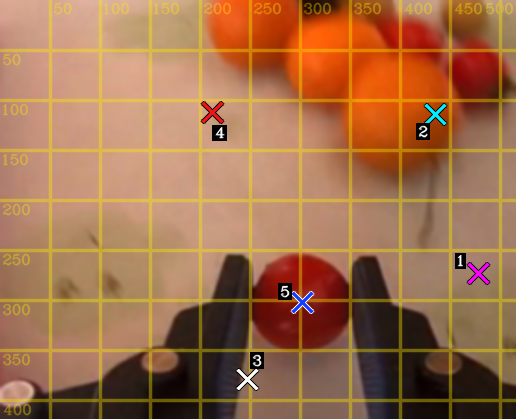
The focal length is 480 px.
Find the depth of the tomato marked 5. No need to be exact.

Roughly 11cm

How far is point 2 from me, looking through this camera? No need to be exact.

Roughly 14cm

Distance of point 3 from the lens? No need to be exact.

Roughly 13cm

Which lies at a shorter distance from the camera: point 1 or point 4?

Point 1

